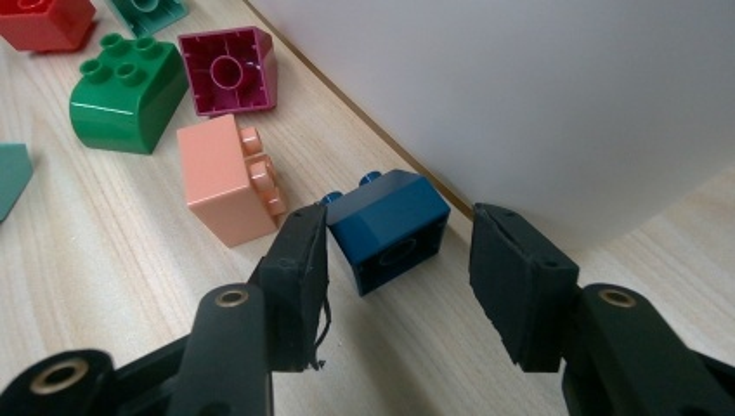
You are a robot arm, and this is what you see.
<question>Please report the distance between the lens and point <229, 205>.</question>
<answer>Looks like 115 mm.</answer>
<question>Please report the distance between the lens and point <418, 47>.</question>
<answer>Looks like 93 mm.</answer>
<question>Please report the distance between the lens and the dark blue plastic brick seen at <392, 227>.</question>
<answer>Looks like 102 mm.</answer>
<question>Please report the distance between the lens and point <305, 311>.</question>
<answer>Looks like 71 mm.</answer>
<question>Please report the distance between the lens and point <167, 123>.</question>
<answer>Looks like 166 mm.</answer>
